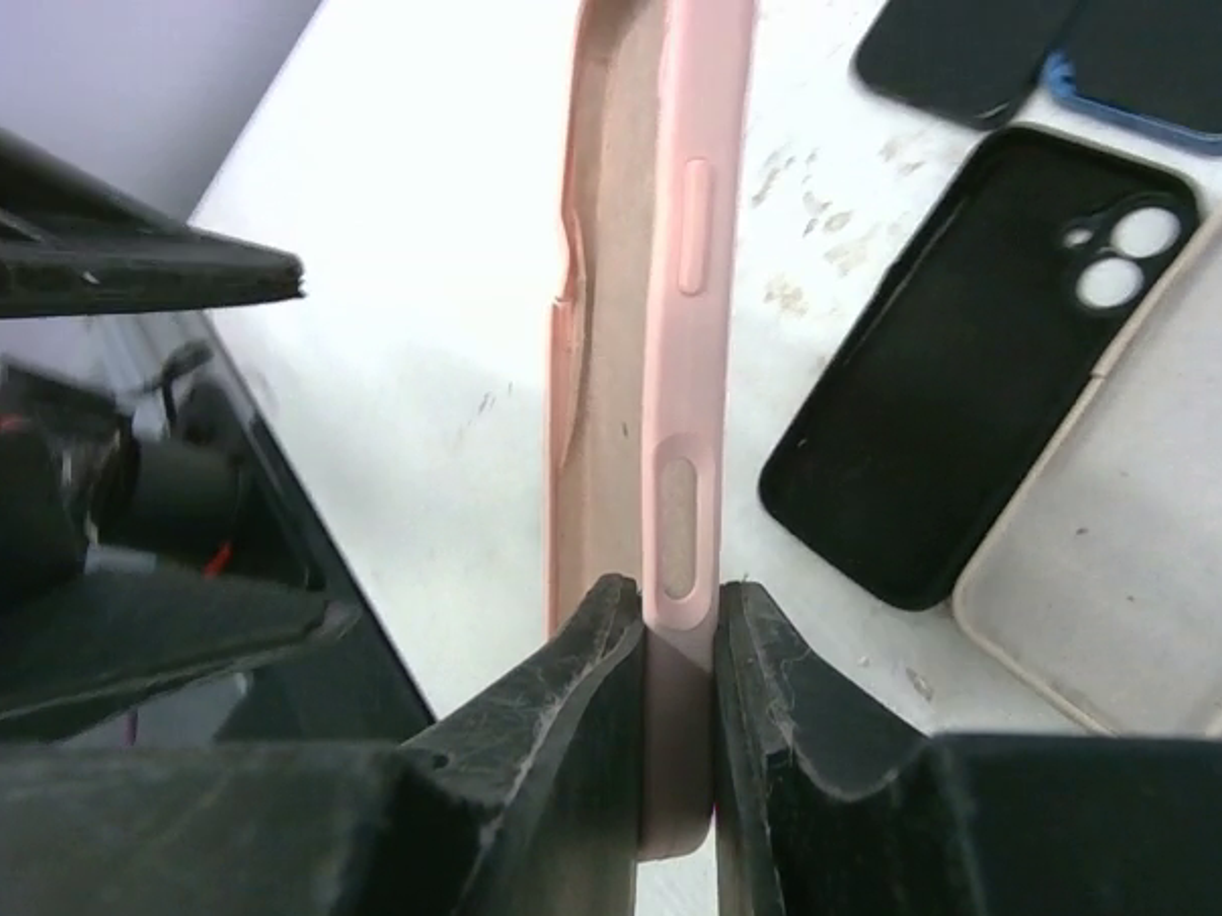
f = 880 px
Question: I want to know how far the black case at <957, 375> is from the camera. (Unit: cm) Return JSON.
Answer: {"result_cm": 27.9}

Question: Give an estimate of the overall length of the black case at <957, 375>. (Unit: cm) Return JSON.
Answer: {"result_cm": 15.3}

